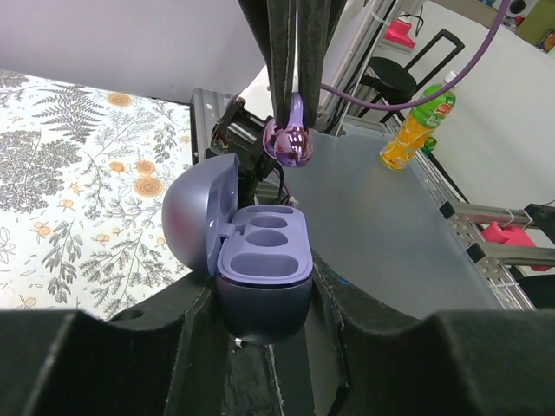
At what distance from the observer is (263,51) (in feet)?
0.440

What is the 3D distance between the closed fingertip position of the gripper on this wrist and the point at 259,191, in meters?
0.410

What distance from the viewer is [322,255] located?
20.20 inches

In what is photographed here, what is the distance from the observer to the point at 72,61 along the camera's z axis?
0.596m

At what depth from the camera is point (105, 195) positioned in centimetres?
44.9

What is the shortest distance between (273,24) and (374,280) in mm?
469

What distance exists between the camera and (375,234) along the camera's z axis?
0.588 metres

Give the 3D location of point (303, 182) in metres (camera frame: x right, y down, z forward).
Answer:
(0.060, -0.052, 0.617)

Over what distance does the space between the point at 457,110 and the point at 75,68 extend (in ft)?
8.079

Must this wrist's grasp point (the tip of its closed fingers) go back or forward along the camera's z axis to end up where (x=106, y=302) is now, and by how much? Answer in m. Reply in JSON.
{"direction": "forward", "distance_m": 0.208}

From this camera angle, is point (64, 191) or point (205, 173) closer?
point (205, 173)

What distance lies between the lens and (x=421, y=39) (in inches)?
73.93

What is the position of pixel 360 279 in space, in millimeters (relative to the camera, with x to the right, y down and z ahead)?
(133, 102, 506)

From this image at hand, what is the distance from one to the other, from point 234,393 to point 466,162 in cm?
245.7

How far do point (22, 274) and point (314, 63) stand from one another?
37.9 cm

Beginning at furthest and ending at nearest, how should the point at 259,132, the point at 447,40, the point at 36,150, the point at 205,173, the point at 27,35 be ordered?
the point at 447,40
the point at 27,35
the point at 36,150
the point at 259,132
the point at 205,173

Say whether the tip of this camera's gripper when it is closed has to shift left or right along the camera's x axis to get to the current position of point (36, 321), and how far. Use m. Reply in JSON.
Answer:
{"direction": "left", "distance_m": 0.022}

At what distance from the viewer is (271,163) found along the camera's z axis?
1.428 feet

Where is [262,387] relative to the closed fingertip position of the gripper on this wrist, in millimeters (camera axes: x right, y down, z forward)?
(-7, 167, 205)

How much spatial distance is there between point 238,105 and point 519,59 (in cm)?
237.8

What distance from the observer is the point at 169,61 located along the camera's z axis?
0.635m

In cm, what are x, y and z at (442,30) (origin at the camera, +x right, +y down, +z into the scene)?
(89.1, -93.5, 174.2)

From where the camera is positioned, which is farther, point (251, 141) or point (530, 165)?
point (530, 165)

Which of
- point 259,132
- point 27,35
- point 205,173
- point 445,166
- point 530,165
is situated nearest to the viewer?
point 205,173

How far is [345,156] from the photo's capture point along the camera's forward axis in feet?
2.388

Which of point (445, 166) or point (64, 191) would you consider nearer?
point (64, 191)

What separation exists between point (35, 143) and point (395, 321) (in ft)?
1.784
